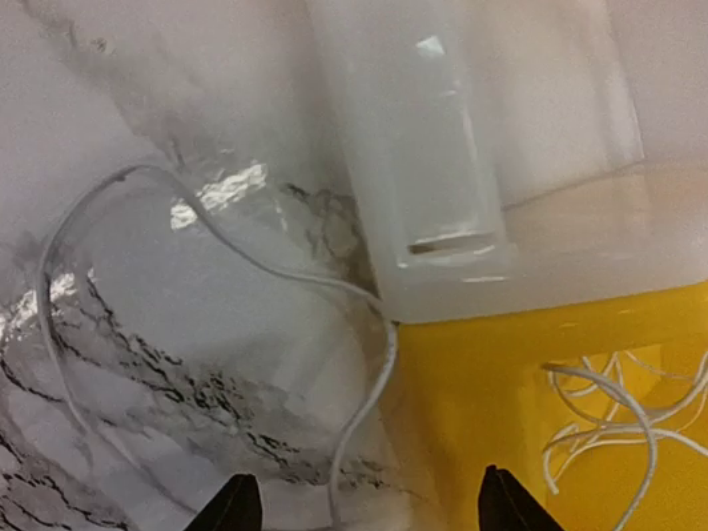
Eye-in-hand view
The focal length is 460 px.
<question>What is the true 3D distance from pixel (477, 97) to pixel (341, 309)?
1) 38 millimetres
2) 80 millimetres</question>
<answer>2</answer>
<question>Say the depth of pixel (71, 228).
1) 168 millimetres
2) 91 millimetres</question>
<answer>2</answer>
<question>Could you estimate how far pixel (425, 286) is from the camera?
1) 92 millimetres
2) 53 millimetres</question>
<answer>1</answer>
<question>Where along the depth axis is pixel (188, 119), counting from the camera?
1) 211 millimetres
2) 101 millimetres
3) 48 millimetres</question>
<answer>2</answer>
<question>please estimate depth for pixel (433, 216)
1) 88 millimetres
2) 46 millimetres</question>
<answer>1</answer>
